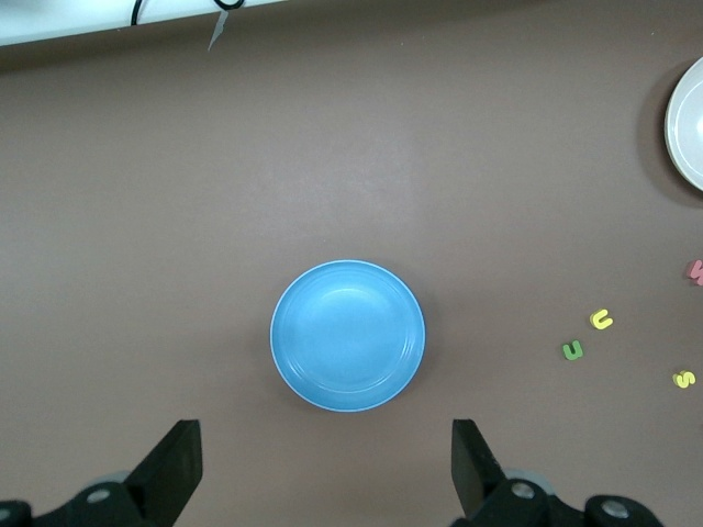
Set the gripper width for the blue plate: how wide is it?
Approximately 0.20 metres.

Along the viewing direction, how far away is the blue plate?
Approximately 0.56 metres.

